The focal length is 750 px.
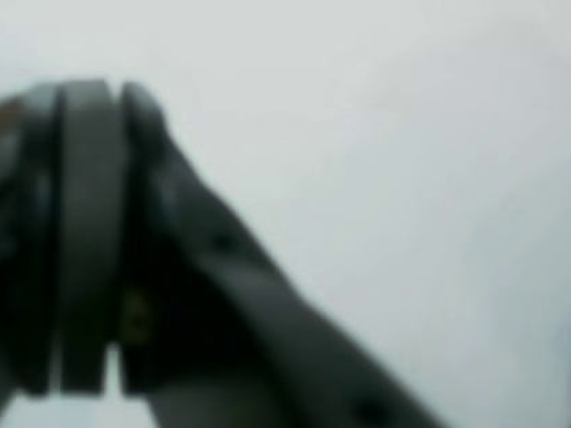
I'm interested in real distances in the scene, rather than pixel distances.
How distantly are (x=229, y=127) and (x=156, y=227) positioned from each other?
3.9 cm

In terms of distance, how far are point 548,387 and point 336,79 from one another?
10.4 centimetres

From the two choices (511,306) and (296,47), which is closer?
(296,47)

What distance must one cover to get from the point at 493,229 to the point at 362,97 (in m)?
0.047

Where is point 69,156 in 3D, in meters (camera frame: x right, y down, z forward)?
(-0.028, -0.007, 0.094)

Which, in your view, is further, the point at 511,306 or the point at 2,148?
the point at 511,306

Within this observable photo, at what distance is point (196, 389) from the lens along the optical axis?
0.285 ft

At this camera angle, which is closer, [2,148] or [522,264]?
[2,148]

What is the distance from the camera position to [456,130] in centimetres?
15.4

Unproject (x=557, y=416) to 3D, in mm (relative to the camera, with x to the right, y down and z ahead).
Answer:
(62, 48, 206)

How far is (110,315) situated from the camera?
9.8 cm

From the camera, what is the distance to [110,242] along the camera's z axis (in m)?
0.095

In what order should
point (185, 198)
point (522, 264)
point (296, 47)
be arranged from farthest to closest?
point (522, 264)
point (296, 47)
point (185, 198)

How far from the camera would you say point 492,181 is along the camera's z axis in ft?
0.540

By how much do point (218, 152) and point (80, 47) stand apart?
0.031 m

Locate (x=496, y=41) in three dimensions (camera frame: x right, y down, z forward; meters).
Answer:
(0.037, -0.032, 0.151)

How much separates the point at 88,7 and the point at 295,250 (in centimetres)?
6.1

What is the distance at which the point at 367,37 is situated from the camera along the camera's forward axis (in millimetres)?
135

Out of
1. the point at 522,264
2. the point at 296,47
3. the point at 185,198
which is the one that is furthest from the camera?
the point at 522,264

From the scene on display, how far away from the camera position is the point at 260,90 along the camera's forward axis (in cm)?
12.7

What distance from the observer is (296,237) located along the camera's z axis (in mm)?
143

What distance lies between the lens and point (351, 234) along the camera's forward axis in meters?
0.149

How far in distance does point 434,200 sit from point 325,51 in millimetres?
42
